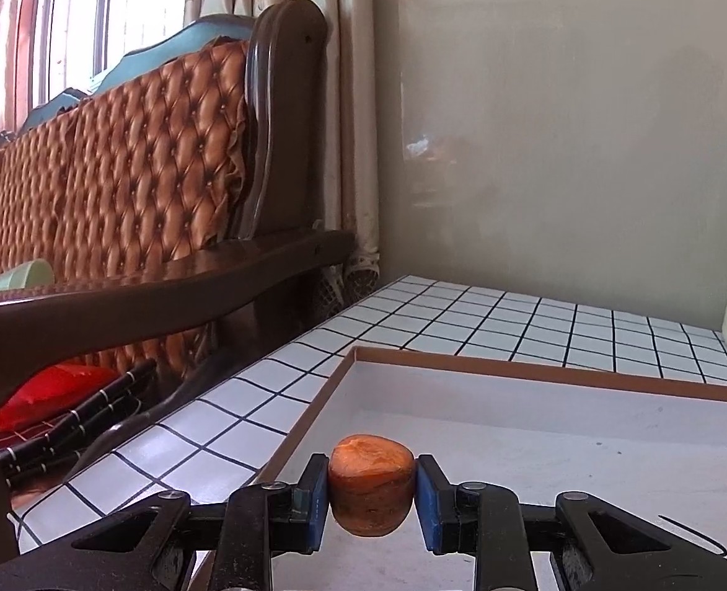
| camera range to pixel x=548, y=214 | 57.0 centimetres. |
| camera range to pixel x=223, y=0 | 61.9 centimetres. |
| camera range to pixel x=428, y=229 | 65.9 centimetres. |
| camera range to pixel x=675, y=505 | 19.4 centimetres. |
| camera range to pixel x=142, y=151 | 61.4 centimetres. |
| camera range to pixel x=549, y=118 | 53.9 centimetres. |
